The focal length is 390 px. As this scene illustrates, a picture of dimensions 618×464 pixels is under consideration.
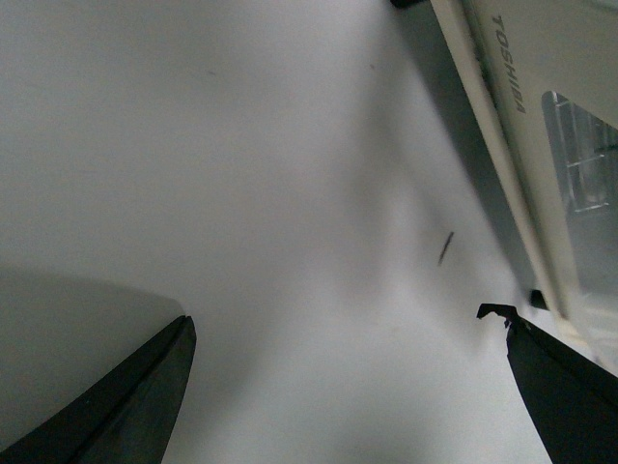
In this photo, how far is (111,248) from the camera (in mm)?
90

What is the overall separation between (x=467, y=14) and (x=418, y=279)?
126 mm

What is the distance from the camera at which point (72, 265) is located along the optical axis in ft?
0.28

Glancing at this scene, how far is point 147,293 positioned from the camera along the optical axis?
0.316ft

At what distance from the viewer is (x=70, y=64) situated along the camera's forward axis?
0.08m

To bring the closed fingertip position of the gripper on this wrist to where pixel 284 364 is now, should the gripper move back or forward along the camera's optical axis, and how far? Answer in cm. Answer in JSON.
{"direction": "forward", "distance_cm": 3.2}

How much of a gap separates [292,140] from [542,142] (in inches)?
4.15

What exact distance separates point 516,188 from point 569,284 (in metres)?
0.11

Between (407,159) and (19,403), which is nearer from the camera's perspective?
(19,403)

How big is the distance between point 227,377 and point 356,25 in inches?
5.24

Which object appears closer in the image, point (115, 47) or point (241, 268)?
point (115, 47)

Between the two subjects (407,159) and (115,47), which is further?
(407,159)

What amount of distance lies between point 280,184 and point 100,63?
5.9cm

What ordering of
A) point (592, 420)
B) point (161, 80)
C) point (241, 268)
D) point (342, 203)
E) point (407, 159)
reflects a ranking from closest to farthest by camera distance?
point (592, 420), point (161, 80), point (241, 268), point (342, 203), point (407, 159)

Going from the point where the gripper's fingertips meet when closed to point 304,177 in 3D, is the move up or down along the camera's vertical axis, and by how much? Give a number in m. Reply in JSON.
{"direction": "up", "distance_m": 0.042}

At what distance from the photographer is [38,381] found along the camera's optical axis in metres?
0.08

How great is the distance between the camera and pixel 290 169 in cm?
12.8

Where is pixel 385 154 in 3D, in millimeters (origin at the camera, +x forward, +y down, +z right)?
(171, -37, 34)

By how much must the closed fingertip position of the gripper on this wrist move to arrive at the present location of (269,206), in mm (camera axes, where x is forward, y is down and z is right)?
(22, -31, -21)

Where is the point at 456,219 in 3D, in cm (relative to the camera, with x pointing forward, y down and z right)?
(23.6, -1.1, 9.1)

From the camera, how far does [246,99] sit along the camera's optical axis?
11.2 cm

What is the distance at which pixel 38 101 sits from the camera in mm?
76

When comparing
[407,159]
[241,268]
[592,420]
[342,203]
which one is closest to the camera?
[592,420]

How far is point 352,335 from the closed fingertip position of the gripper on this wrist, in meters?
0.07

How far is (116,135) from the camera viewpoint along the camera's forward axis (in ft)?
0.29

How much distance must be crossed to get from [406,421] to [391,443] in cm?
1.6

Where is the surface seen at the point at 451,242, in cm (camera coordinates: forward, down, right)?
(23.5, 0.3, 8.7)
